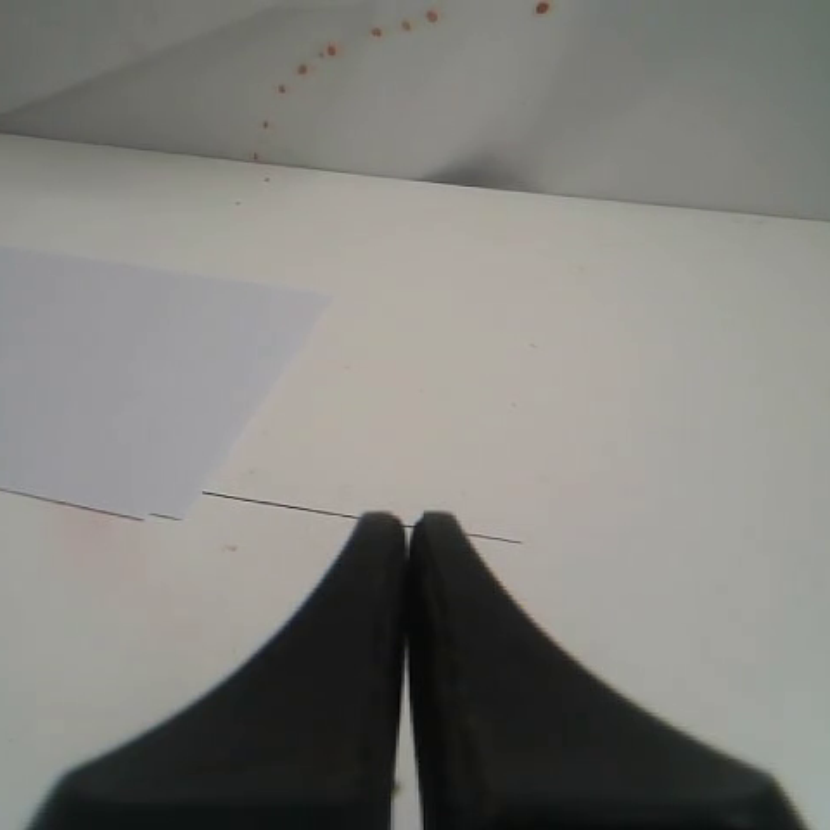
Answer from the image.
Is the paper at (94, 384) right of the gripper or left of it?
left
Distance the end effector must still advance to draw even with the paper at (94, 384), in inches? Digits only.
12.9
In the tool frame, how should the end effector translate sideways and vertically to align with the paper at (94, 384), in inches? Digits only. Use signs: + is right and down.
[-6.2, 3.4]
